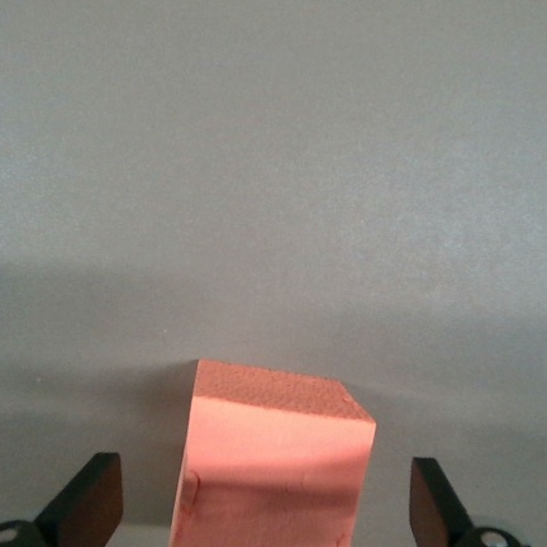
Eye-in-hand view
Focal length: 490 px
Question: How far across, left or right, is the small matte orange foam cube from the jaws? (in cm)
Answer: Approximately 0.4 cm to the right.

Question: Please tell me how far I should go up or down in the tool frame to center on the small matte orange foam cube. (in cm)
Answer: Roughly 2.0 cm up.

